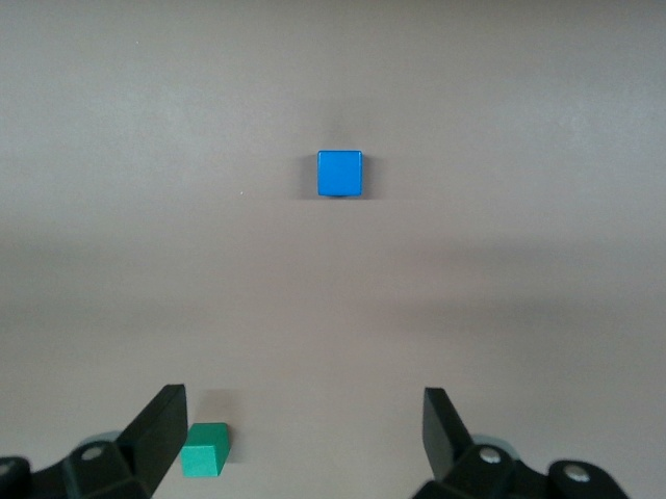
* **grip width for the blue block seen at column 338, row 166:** 5 centimeters
